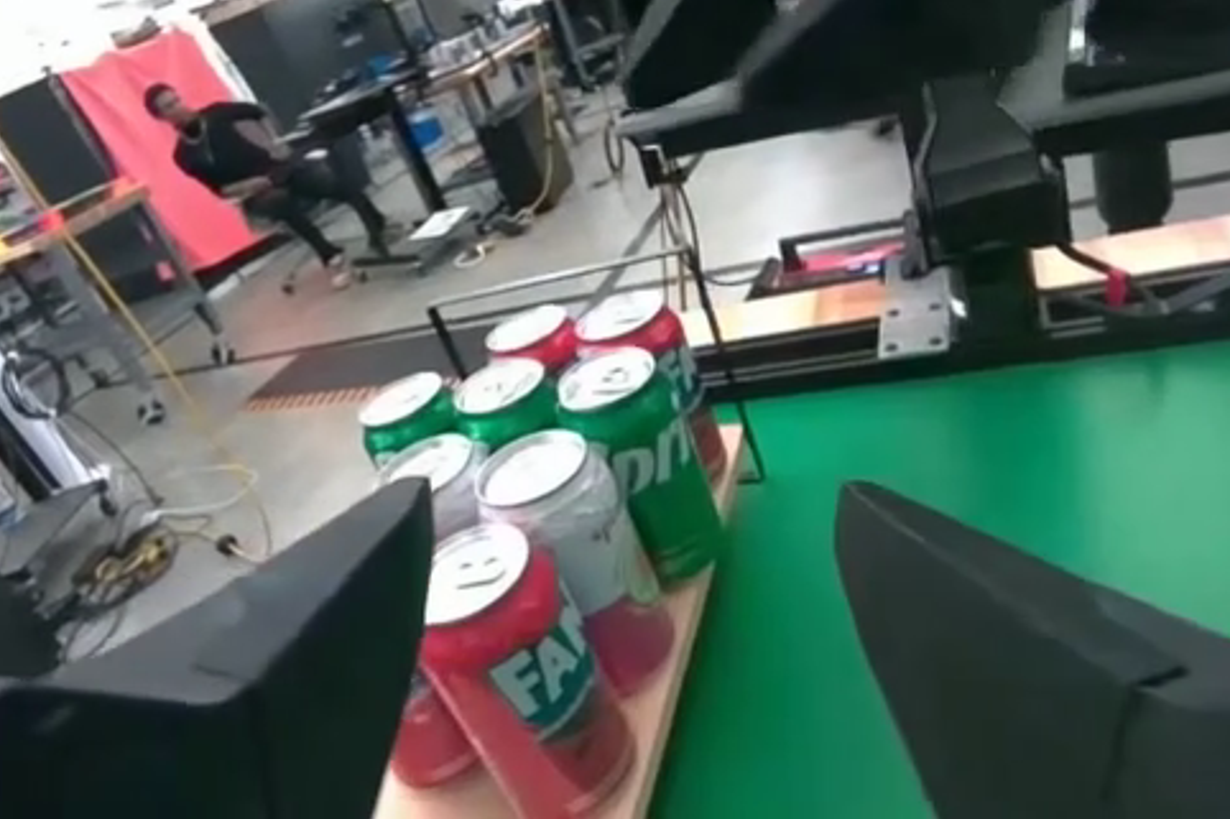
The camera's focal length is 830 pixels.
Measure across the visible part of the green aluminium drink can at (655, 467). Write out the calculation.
Real size ≈ 12.8 cm
Edge pixels: (587, 357), (713, 558)
Size in pixels = √((713 − 587)² + (558 − 357)²) = 237 px
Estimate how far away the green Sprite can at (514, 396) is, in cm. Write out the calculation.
Real size ≈ 5.4 cm
Edge pixels: (457, 420), (549, 383)
Size in pixels = √((549 − 457)² + (420 − 383)²) = 99 px
Depth = focal length × real size / size in pixels = 830 × 5.4 / 99 = 45.3 cm
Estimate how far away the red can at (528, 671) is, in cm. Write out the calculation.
Real size ≈ 5.7 cm
Edge pixels: (453, 709), (585, 643)
Size in pixels = √((585 − 453)² + (709 − 643)²) = 148 px
Depth = focal length × real size / size in pixels = 830 × 5.7 / 148 = 32.0 cm
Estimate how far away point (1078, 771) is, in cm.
6.4
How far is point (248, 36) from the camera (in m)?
3.998
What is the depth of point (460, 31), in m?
4.972
